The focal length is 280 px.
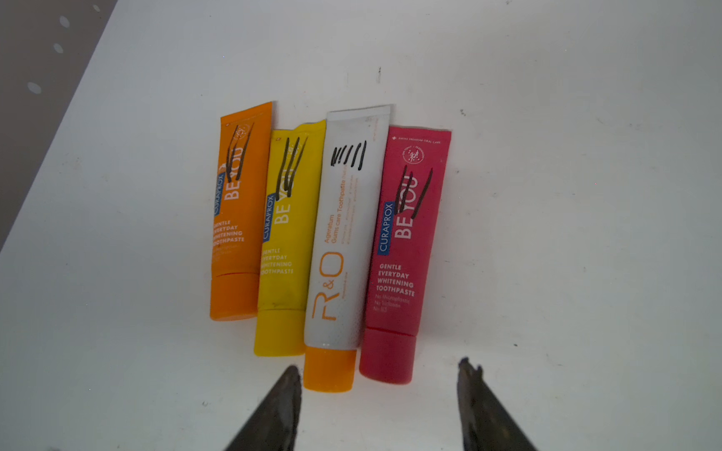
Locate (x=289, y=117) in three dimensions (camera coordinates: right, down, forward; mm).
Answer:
(-56, -80, 224)

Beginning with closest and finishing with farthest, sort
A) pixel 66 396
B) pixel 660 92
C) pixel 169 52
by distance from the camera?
1. pixel 660 92
2. pixel 66 396
3. pixel 169 52

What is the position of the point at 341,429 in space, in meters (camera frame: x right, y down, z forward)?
(-0.011, 0.109, 0.163)

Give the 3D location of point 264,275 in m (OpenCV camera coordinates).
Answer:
(-0.056, 0.027, 0.167)

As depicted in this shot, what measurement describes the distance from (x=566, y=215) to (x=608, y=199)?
0.03 m

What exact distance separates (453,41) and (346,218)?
160 mm

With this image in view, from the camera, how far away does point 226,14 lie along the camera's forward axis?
26.8 centimetres

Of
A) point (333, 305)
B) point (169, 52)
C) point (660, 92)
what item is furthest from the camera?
point (169, 52)

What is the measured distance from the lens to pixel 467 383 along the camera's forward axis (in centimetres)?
8.4

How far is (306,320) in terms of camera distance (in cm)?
15.5

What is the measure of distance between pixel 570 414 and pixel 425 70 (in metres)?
0.23

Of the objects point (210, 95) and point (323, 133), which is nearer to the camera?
point (323, 133)

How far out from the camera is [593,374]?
14.5 centimetres

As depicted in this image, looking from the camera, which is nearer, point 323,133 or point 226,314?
point 226,314

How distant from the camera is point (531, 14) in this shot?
20.6 centimetres

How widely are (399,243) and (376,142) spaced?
0.07 metres

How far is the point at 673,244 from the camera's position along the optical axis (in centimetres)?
15.1

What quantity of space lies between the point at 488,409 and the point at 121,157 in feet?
1.01

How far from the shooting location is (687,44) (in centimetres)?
17.7

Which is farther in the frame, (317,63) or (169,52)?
(169,52)

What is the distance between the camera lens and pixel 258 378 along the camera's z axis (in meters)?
0.18

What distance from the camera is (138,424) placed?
0.616ft

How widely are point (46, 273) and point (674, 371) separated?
1.371 feet
